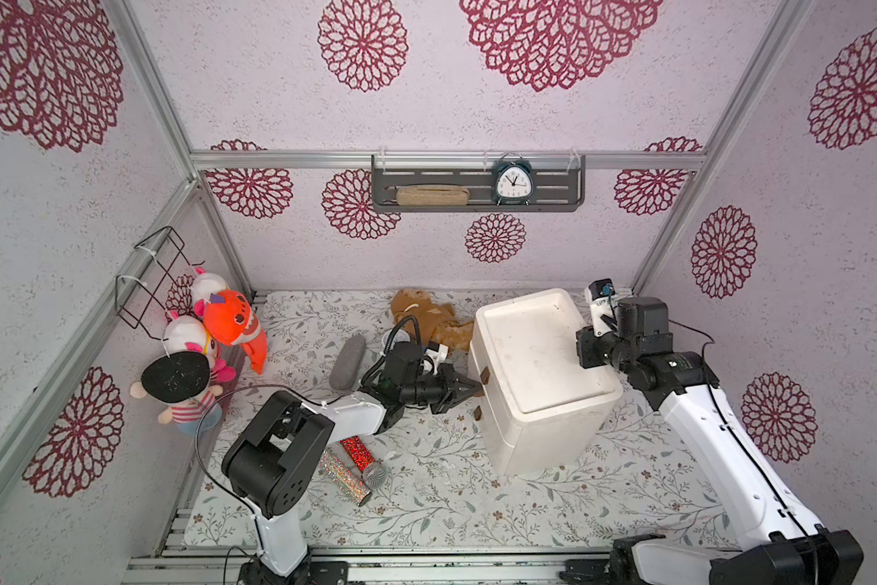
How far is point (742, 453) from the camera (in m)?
0.452
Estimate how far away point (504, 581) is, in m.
0.772
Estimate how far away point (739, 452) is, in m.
0.454
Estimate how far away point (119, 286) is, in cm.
73.0
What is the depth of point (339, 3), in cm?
73.9
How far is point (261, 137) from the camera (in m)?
0.919
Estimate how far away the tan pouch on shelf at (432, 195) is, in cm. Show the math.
Endpoints: (395, 195), (470, 195)
Real size ≈ 16.6 cm
Size in pixels = 470 - 395 = 75 px
Focal length ≈ 410 px
Depth = focal length · real size / size in pixels = 410 · 16.6 / 75 = 90.7 cm
